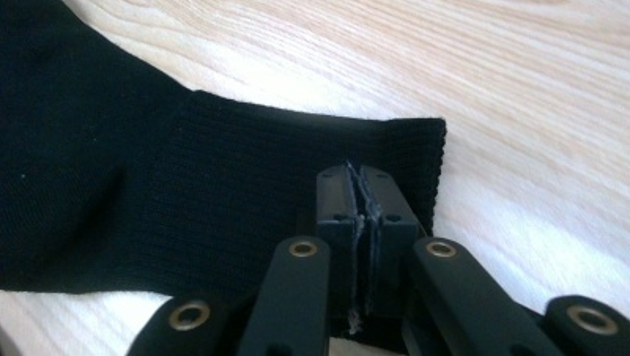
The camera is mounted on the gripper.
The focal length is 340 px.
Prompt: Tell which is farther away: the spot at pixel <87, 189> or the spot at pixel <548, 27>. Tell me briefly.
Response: The spot at pixel <548, 27> is the farther one.

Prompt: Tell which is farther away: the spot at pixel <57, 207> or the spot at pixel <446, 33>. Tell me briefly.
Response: The spot at pixel <446, 33> is the farther one.

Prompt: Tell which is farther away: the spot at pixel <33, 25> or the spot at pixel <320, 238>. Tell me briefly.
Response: The spot at pixel <33, 25> is the farther one.

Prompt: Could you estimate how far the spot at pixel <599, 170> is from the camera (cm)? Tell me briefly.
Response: Maybe 11.4 centimeters.

